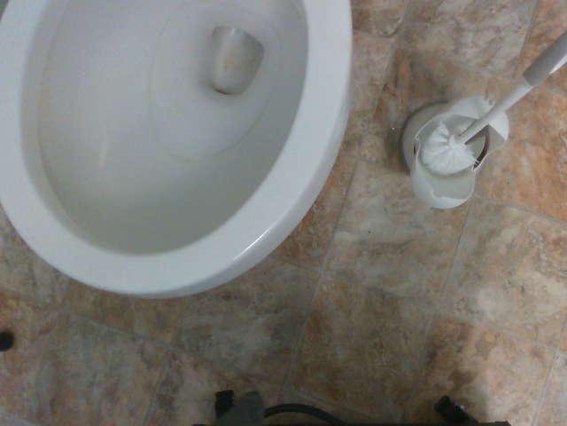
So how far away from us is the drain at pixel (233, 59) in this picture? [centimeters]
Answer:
81.3 cm
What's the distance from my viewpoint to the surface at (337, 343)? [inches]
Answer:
34.6 in
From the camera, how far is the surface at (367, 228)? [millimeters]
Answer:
887 mm
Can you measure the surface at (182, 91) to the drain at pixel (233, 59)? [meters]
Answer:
0.123 m
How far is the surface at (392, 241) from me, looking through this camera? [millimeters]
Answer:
887 mm
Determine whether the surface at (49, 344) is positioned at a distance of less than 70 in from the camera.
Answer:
yes
